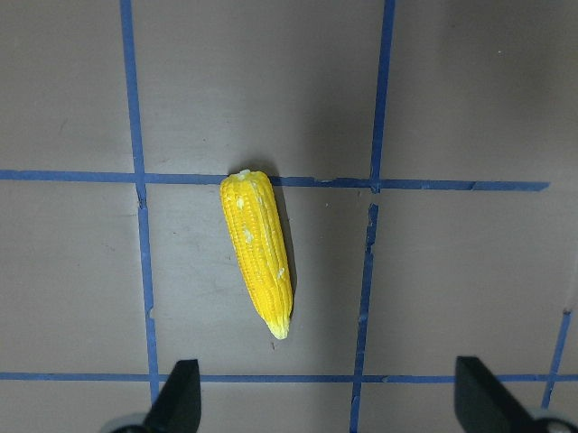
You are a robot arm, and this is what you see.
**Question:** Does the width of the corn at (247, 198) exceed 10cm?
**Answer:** nope

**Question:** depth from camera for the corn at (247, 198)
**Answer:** It's about 37.8cm away.

